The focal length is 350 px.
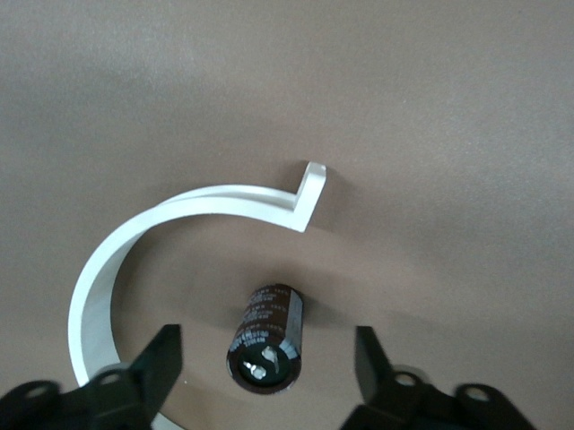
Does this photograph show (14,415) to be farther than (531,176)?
No

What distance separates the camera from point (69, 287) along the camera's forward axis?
0.18 m

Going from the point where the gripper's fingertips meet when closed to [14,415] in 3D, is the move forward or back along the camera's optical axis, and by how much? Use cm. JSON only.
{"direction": "back", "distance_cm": 7.2}

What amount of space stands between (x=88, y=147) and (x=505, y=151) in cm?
19.2

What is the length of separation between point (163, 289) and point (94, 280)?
34 millimetres

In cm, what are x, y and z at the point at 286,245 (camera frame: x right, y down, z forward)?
(-0.2, 1.3, 17.0)

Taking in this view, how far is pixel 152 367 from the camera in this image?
4.83 inches

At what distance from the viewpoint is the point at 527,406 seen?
7.16 inches

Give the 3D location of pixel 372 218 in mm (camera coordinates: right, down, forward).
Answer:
(39, 0, 163)

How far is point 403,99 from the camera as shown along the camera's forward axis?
150 mm

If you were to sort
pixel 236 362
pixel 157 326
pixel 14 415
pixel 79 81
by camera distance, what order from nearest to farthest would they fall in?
pixel 14 415, pixel 236 362, pixel 79 81, pixel 157 326

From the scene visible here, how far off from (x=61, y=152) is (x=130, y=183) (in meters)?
0.04

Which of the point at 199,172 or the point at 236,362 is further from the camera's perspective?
the point at 199,172

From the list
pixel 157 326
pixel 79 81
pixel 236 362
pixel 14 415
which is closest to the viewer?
pixel 14 415

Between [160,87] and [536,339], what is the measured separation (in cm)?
21.8

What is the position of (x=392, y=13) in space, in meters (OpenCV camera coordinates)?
(0.042, -0.085, 0.142)

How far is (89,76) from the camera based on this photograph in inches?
6.20

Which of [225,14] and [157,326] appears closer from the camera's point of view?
[225,14]

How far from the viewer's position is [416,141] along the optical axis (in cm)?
15.4

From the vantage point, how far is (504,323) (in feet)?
0.56

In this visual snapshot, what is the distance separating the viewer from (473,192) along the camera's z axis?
15.7cm

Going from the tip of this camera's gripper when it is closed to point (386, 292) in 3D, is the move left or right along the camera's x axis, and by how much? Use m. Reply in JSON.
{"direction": "right", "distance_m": 0.058}

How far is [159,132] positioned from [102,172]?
0.117 ft

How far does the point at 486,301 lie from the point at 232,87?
0.518ft

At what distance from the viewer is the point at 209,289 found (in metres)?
0.18

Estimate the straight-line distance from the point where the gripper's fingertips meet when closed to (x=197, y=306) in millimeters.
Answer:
45

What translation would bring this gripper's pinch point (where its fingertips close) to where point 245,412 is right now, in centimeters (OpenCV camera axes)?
(-1.5, 4.8, 3.2)
